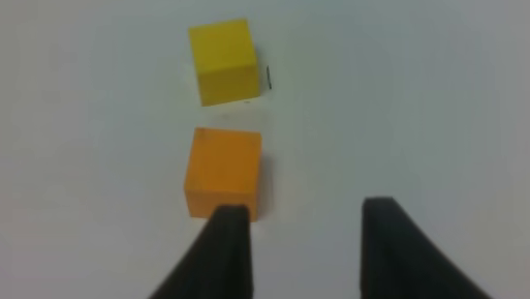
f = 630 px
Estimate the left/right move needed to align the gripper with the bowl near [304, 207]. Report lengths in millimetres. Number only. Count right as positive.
no bowl in view

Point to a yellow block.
[222, 60]

